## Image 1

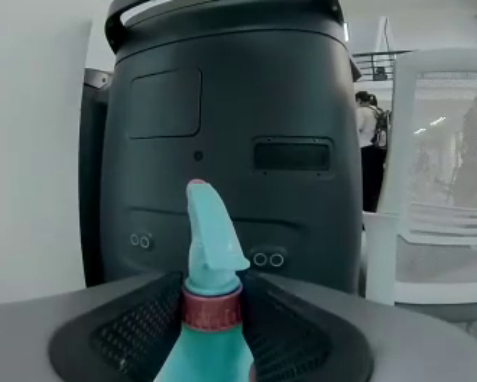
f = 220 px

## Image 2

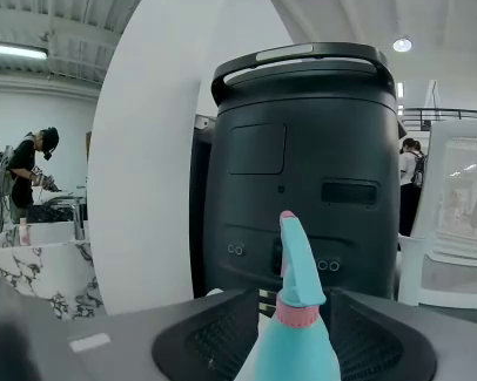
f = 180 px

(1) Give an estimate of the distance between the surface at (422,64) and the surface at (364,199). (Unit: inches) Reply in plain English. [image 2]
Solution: The real-world distance between the surface at (422,64) and the surface at (364,199) is approximately 249.4 inches.
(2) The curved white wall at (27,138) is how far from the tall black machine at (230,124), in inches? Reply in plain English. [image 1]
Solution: As the crow flies, the tall black machine at (230,124) to the curved white wall at (27,138) is 13.9 inches.
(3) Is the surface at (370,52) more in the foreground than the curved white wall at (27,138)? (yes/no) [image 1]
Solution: no
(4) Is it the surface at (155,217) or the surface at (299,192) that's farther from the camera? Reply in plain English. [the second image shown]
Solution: In terms of distance to the camera, between the surface at (155,217) and the surface at (299,192) the larger belongs to the surface at (155,217).
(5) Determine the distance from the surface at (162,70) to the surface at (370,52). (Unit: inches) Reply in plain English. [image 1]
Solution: The real-world distance between the surface at (162,70) and the surface at (370,52) is approximately 251.6 inches.
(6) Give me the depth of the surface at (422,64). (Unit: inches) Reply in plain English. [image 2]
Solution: The z-distance from the camera to the surface at (422,64) is 102.6 inches.
